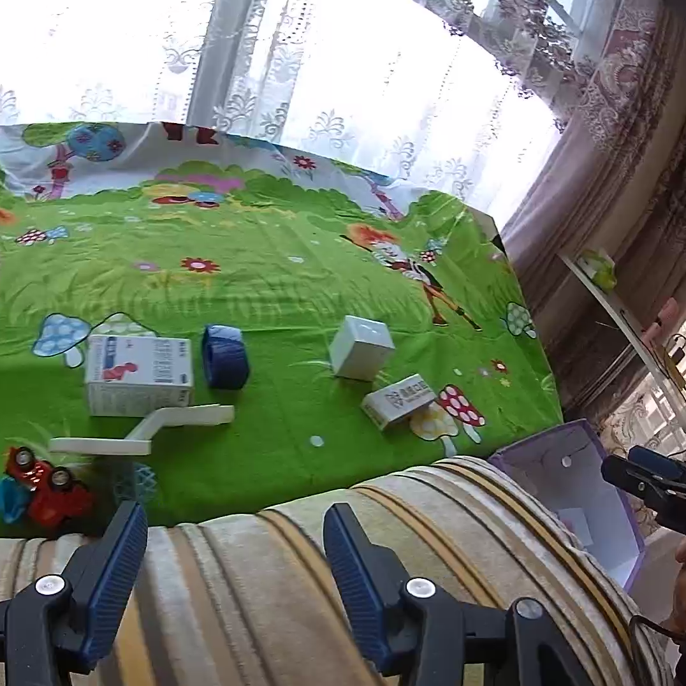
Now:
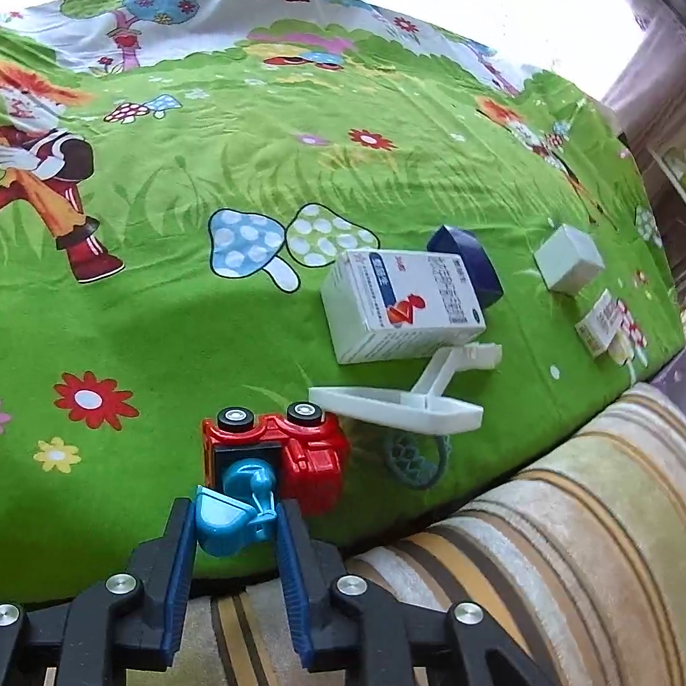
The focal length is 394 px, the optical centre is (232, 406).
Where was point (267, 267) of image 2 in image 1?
[66, 352]
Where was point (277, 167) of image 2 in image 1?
[107, 287]
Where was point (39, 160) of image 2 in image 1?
out of view
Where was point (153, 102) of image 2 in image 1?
[52, 231]
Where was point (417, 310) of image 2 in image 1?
[128, 372]
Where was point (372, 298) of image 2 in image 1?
[96, 364]
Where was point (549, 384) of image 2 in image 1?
[303, 450]
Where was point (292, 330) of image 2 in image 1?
[66, 391]
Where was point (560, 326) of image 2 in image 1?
[339, 405]
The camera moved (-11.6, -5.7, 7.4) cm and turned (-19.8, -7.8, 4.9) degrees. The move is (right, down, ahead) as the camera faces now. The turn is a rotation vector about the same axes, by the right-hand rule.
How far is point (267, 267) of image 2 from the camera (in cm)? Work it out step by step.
Match in image 1: (66, 352)
Lens distortion: too large to triangulate
Estimated depth ~ 19.6 cm
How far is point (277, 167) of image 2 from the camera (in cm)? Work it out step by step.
Match in image 1: (107, 287)
Lens distortion: too large to triangulate
Estimated depth ~ 22.6 cm
